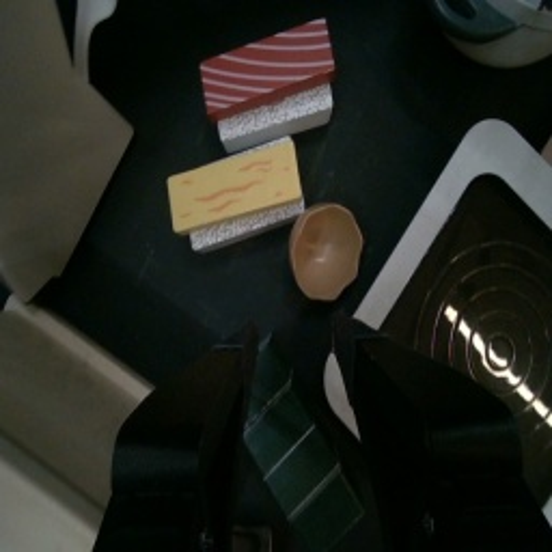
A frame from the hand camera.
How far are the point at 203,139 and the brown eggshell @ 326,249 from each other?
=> 0.091 metres
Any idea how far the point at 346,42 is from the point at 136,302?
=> 0.171 metres
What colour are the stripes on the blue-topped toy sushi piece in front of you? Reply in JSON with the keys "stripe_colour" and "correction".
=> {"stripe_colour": "white or pale pink", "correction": "The striped toy sushi piece has a red top, not a blue one."}
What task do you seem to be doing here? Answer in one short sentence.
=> I seem to be picking up or moving a green item with pale lines that is between my gripper fingers.
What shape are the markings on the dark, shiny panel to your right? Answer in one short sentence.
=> The markings are concentric circles.
